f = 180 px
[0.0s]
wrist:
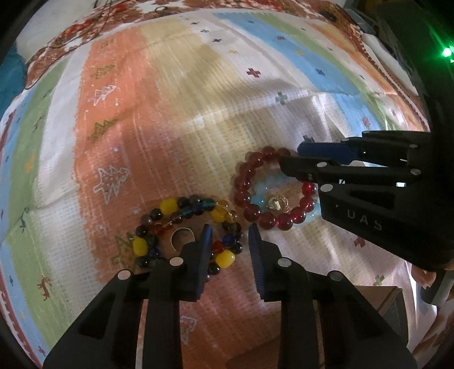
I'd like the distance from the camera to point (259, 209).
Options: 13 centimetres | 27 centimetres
13 centimetres
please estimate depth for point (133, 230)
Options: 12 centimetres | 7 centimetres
12 centimetres
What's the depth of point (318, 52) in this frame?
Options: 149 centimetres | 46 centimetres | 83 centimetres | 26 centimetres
26 centimetres
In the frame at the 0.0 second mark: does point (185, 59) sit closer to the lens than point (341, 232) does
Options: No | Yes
No
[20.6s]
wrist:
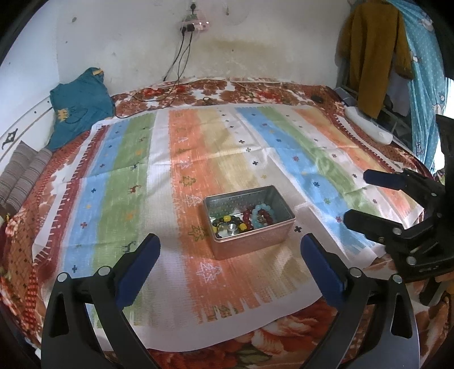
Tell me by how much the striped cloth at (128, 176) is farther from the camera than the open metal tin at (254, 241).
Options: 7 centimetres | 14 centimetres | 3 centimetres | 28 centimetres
14 centimetres
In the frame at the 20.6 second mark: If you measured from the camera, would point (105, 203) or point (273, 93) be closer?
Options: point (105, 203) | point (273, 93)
point (105, 203)
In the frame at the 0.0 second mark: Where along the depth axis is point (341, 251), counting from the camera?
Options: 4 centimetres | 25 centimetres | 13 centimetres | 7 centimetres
13 centimetres
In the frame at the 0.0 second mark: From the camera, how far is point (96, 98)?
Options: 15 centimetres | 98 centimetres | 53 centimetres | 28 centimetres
15 centimetres
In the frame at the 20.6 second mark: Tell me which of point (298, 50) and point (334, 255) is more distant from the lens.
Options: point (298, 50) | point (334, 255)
point (298, 50)
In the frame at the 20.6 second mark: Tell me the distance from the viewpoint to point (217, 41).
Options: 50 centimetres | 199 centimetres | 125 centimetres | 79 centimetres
79 centimetres
